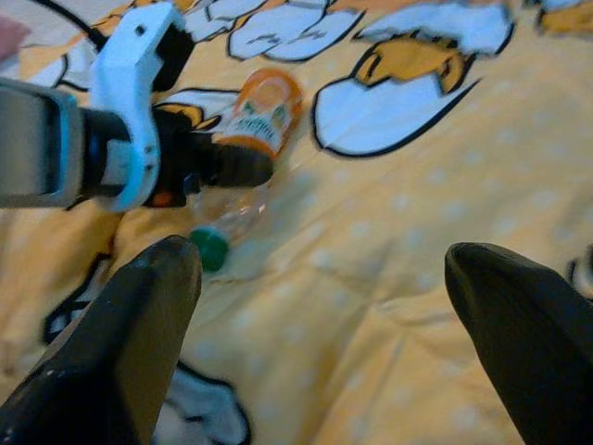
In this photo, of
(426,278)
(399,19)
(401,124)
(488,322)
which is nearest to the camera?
(488,322)

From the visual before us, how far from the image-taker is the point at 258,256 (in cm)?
24.9

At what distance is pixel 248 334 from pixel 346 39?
1.055 ft

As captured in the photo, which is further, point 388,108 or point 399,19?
point 399,19

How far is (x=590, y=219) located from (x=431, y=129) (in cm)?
11.6

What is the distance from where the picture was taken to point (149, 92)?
196mm

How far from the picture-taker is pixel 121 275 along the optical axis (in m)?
0.07

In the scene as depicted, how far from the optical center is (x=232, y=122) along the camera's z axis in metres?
0.30

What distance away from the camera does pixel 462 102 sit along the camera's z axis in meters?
0.29

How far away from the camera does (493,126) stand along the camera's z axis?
0.27m

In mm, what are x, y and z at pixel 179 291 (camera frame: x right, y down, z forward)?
(-27, 16, 86)

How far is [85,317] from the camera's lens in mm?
64

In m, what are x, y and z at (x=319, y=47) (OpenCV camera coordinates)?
(0.025, -0.183, 0.399)

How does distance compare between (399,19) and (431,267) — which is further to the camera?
(399,19)

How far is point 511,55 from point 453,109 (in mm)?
87

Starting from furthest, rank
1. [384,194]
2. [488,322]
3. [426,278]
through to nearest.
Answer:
1. [384,194]
2. [426,278]
3. [488,322]

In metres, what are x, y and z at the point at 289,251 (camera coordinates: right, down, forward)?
(-0.004, 0.021, 0.245)

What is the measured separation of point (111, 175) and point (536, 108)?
281mm

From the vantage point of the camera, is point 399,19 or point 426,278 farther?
point 399,19

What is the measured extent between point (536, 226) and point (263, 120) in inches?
7.86

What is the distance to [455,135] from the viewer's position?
0.27 metres

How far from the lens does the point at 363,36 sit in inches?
15.26

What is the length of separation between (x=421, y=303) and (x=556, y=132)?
0.15m
